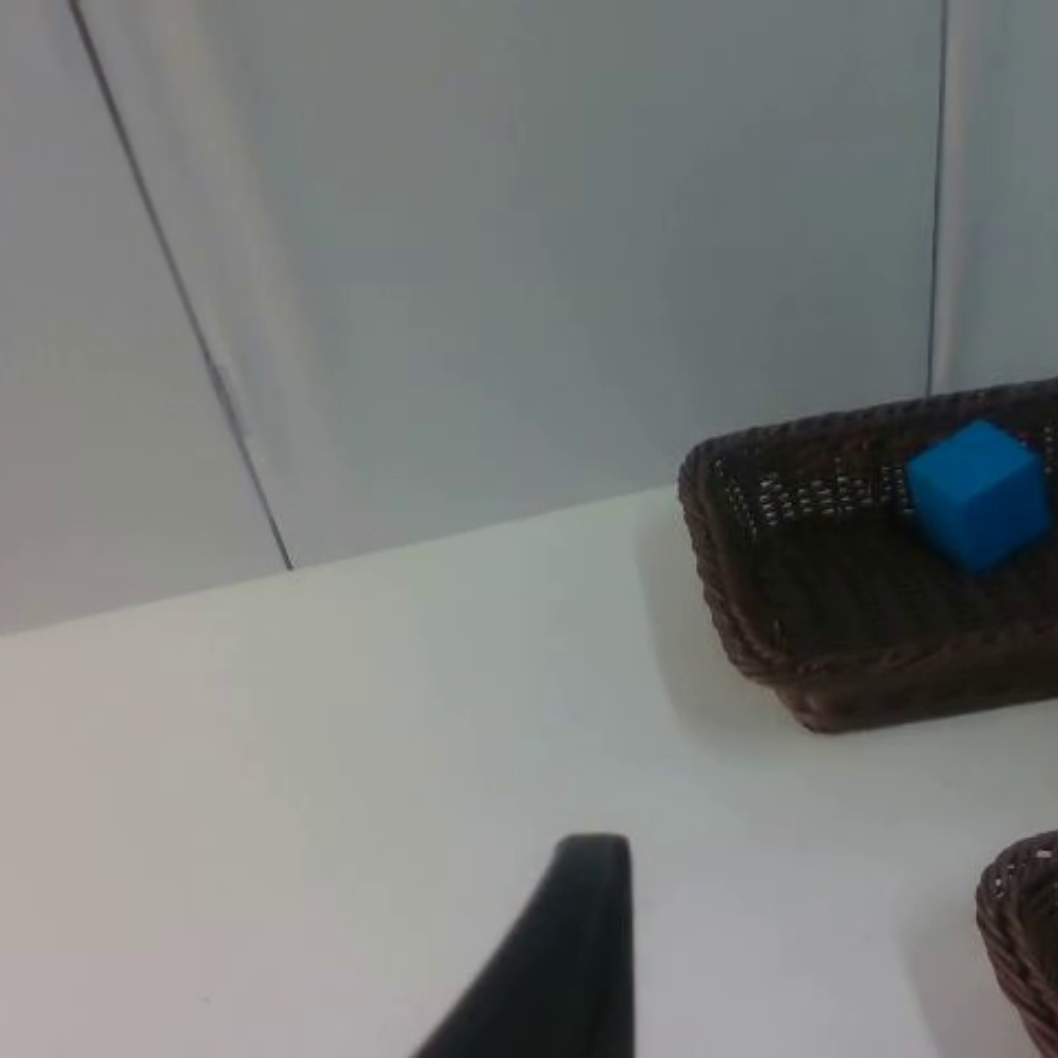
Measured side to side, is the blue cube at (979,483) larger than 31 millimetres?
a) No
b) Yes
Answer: b) Yes
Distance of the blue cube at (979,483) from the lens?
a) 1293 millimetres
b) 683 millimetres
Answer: b) 683 millimetres
